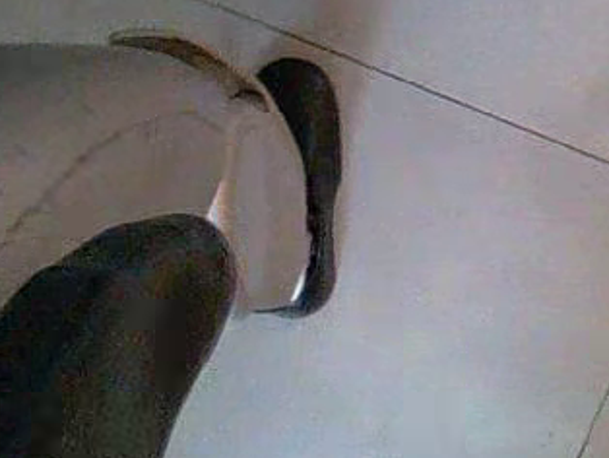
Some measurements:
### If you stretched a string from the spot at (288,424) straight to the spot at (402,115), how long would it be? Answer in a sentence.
That's roughly 11.3 in.

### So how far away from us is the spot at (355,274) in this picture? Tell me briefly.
Roughly 25.8 in.

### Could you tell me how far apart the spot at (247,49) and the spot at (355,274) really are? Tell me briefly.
roughly 7.9 in

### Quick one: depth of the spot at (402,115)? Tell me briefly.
Depth: 23.9 in.

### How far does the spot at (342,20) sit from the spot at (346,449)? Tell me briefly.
About 14.4 in.

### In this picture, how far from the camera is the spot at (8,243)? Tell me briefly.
Approximately 4.7 in.

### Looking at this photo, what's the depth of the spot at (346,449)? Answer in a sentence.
It's about 27.6 in away.

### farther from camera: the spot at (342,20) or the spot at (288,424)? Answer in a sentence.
The spot at (288,424) is further.

